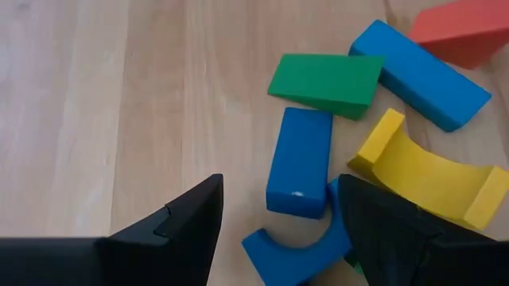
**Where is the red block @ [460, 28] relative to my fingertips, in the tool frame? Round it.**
10 centimeters to the right, 7 centimeters up, 6 centimeters forward

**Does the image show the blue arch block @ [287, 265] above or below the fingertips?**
below

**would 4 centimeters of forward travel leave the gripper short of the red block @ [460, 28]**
yes

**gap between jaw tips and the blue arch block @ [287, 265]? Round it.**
3 centimeters

